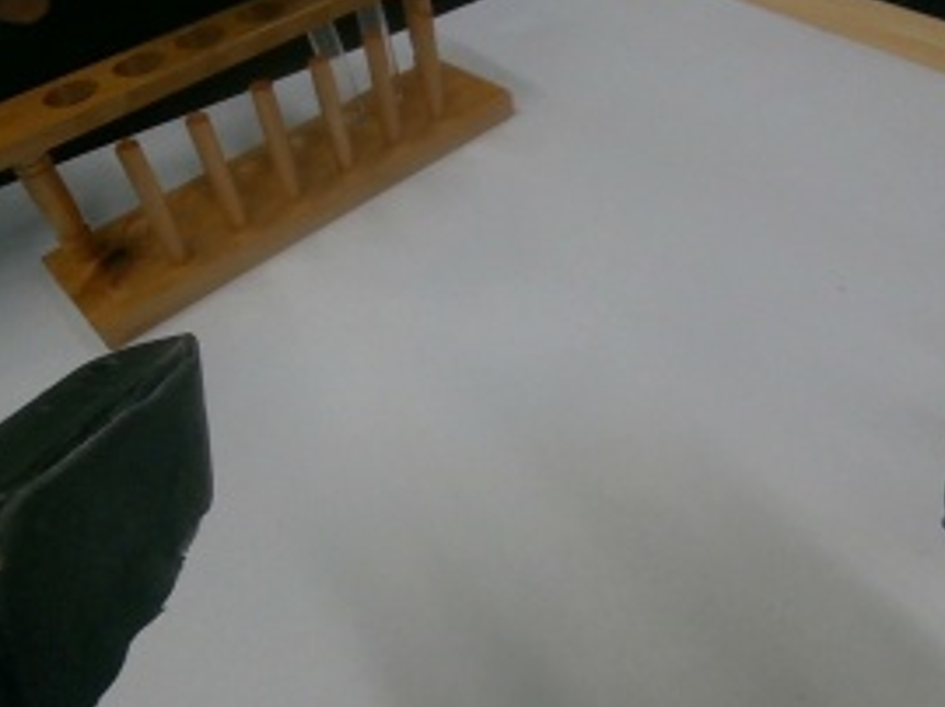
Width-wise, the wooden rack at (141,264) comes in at 10.3cm.
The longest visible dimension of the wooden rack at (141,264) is 20.0cm.
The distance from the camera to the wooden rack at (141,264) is 34.0cm.
